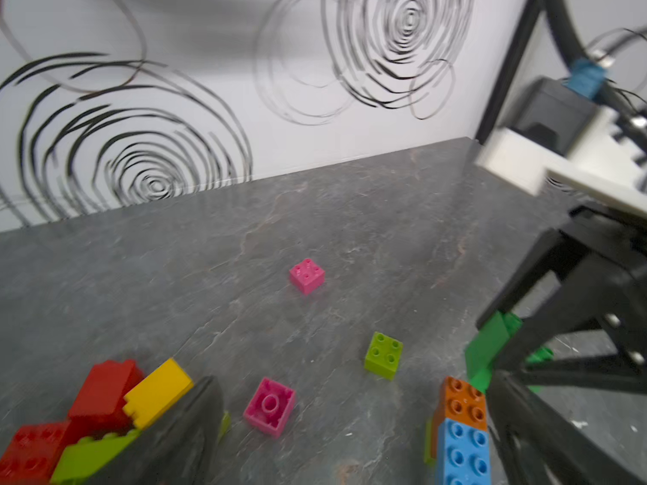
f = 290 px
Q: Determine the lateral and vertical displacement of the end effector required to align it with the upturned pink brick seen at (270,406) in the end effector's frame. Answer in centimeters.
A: left by 7.2 / down by 15.6
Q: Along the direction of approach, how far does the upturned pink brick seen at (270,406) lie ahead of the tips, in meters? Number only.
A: 0.098
